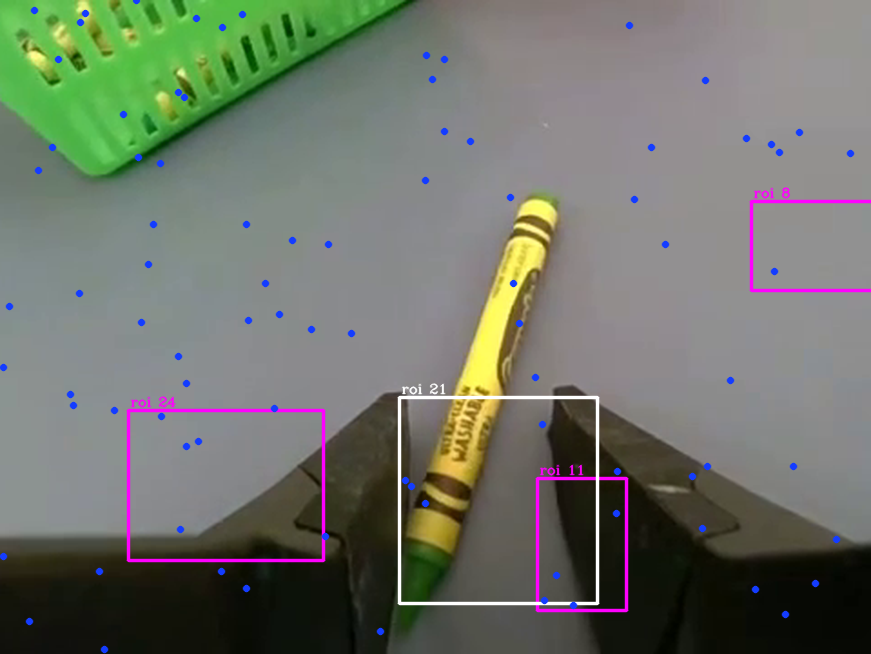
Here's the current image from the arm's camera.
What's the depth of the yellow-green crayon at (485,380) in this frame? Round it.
about 4 in
